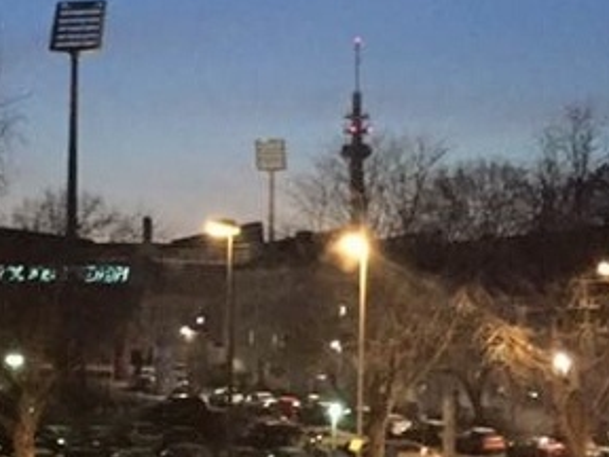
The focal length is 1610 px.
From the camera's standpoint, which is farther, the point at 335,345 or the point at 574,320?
the point at 335,345

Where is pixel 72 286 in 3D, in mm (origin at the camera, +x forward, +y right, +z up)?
(59462, -8575, -2149)

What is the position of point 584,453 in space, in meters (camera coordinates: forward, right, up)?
(59.18, 10.29, -8.27)

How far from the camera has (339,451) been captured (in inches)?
2930

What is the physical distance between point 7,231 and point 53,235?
6824mm

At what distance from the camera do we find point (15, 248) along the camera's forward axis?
61554 mm

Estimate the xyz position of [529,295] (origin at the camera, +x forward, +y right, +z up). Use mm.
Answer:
(75836, 10552, -3131)

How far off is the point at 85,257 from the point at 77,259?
9594 mm

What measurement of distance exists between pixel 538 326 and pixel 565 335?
28.5ft

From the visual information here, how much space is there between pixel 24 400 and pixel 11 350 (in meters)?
1.83

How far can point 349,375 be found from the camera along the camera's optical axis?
75.7 meters

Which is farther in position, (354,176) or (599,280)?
(354,176)

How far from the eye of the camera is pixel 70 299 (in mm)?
58721

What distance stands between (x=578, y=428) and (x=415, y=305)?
290 inches

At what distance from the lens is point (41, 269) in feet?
198

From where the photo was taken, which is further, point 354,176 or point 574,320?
point 354,176

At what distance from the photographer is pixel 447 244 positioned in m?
78.4

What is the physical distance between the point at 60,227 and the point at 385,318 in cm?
2423

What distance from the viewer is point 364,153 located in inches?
2977

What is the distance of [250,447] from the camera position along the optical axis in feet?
260

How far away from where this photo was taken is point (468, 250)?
78.2 metres
